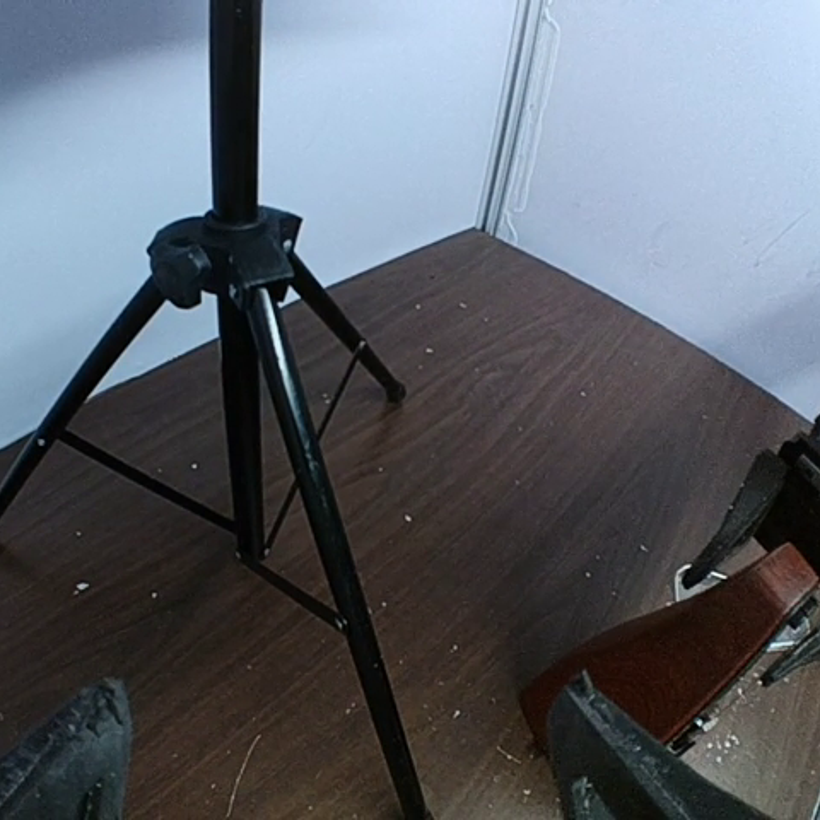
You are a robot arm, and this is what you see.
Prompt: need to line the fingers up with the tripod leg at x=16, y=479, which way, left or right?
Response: Left.

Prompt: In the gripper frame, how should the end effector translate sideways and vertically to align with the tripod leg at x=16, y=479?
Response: Left 8.2 inches, down 3.2 inches.

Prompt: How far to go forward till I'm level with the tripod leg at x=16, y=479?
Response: 8.6 inches.

